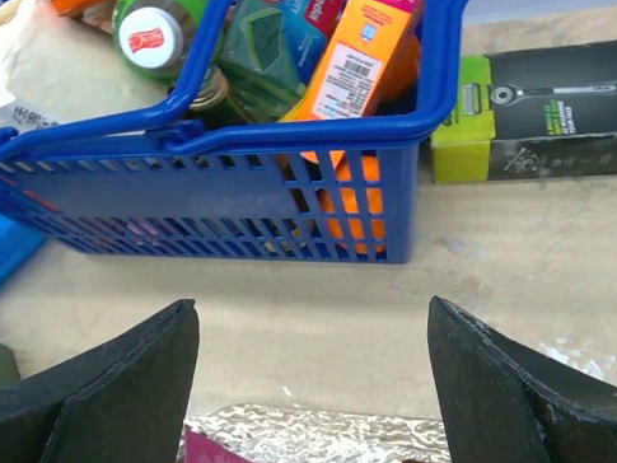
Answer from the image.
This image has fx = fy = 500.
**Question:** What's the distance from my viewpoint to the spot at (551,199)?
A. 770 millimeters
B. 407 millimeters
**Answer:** B

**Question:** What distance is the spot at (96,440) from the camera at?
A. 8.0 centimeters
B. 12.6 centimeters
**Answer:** A

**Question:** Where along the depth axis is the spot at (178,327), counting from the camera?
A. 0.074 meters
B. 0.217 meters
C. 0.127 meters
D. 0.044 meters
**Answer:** C

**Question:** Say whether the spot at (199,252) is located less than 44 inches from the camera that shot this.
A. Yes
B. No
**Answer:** A

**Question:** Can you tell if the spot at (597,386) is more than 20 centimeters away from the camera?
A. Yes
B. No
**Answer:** B

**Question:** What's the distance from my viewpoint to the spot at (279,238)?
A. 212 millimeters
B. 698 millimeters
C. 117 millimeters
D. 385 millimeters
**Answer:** D

